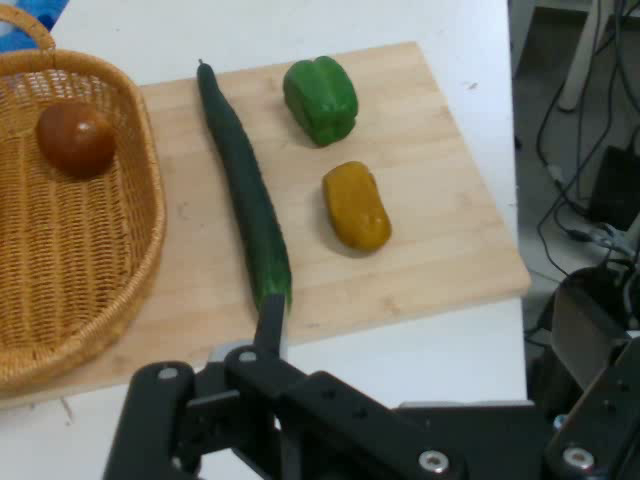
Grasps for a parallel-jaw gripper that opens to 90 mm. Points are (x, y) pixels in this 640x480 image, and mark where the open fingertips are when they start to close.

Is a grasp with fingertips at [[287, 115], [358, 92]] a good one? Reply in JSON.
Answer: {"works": true}

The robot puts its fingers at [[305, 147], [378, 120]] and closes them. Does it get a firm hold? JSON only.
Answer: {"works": false, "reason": "slips"}

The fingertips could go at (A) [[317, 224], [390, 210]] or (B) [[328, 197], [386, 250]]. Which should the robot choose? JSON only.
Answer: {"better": "A", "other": "finger_hits_object"}

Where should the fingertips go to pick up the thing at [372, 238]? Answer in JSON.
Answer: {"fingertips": [[317, 223], [389, 206]]}

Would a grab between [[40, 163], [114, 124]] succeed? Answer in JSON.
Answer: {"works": true}

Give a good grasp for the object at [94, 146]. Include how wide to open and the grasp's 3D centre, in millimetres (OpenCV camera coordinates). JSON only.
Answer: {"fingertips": [[31, 158], [121, 125]], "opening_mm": 90, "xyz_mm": [-240, -96, 601]}

